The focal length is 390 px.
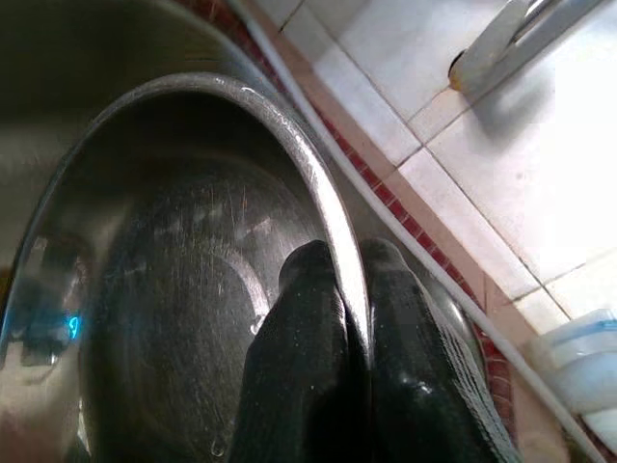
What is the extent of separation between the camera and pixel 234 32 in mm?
335

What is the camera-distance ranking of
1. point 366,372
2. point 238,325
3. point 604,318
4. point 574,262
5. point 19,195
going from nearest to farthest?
point 366,372 → point 238,325 → point 19,195 → point 604,318 → point 574,262

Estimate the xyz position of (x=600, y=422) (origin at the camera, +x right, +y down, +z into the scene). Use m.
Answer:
(0.262, 0.175, 0.347)

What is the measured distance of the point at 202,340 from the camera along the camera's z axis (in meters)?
0.14

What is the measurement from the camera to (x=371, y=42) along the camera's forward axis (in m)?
0.38

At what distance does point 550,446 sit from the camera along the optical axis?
285mm

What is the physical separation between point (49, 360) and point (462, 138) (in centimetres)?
37.0

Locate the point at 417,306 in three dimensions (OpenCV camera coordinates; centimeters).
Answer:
(1.8, 1.3, 6.4)

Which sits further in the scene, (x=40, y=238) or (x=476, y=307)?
(x=476, y=307)

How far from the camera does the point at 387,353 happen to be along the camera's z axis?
0.06 metres

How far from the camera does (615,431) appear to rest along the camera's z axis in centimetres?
34.4

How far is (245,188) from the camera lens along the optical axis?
0.450 ft

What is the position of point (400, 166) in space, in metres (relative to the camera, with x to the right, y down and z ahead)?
(0.098, -0.064, 0.412)

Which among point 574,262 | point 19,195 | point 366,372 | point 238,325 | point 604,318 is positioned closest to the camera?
point 366,372

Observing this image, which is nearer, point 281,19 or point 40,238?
point 40,238

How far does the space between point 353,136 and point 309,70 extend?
0.289ft

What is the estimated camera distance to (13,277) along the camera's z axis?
16.3cm

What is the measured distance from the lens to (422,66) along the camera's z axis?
14.65 inches

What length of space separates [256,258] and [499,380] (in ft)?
0.84

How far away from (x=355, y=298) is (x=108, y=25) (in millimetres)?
302

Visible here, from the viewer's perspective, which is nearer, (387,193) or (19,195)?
(19,195)

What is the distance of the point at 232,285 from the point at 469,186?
0.33 m

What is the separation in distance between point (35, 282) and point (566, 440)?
1.254ft
